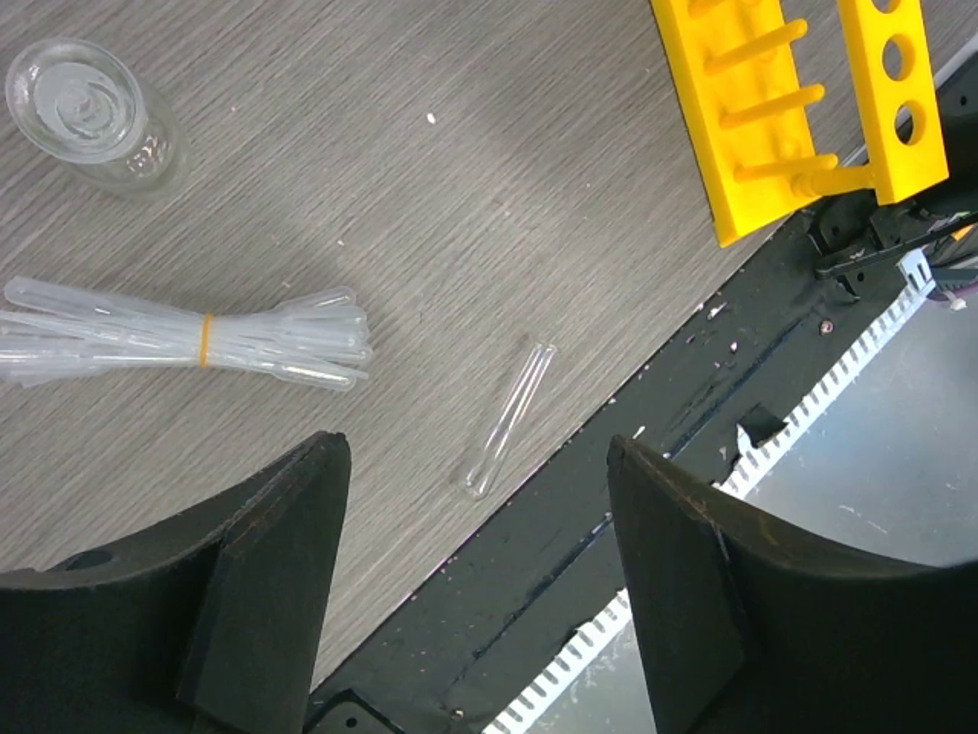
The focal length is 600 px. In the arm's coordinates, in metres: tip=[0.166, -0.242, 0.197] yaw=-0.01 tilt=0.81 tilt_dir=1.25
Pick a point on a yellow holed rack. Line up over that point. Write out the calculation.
Yellow holed rack: at (744, 100)
Where the gripper would land: (375, 366)
Gap right in the image ≈ 0.216 m
Gap up in the image ≈ 0.154 m
Image right, in the arm's axes = (cos(yaw), sin(yaw)) = (cos(-0.01), sin(-0.01)) = (1.000, -0.010)
Image up, in the arm's axes = (-sin(yaw), cos(yaw)) = (0.010, 1.000)
Move = gap right * image right + gap up * image up = 0.216 * (1.000, -0.010) + 0.154 * (0.010, 1.000) = (0.218, 0.152) m
Goal = tip + move = (0.166, -0.242) + (0.218, 0.152) = (0.384, -0.090) m
Distance to move = sqrt(0.218^2 + 0.152^2) = 0.266 m
Already lined up (within 0.02 m)? 0.266 >= 0.02, so no
